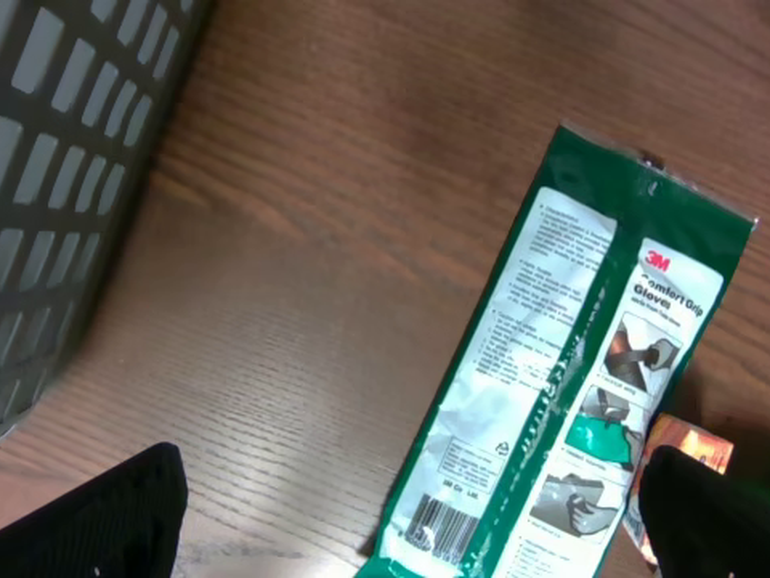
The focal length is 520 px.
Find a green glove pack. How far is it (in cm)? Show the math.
Pixel: (621, 251)
Edges: (459, 346), (646, 431)
Apparent size = √((646 - 459)² + (431 - 346)²) = 205 px
Physical size ≈ 12.2 cm
Depth = focal length × physical size / apparent size = 520 × 12.2 / 205 = 30.9 cm
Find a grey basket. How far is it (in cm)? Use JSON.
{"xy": [37, 81], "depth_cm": 16.8}
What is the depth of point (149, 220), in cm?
30.5
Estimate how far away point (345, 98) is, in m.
0.310
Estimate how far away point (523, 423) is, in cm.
30.8
